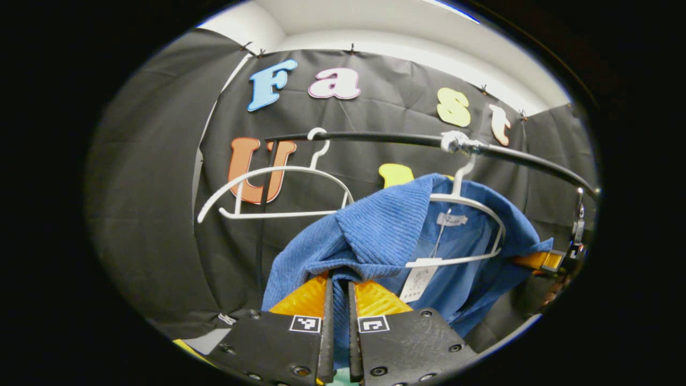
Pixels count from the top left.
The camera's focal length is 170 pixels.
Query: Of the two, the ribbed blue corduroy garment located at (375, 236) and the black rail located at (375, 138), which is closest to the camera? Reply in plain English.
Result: The ribbed blue corduroy garment is nearer.
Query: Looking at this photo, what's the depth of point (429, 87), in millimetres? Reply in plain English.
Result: That's 555 mm.
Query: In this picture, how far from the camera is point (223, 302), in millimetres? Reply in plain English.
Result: It's roughly 638 mm from the lens.
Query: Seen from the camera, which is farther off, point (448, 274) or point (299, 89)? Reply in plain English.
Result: Probably point (299, 89).
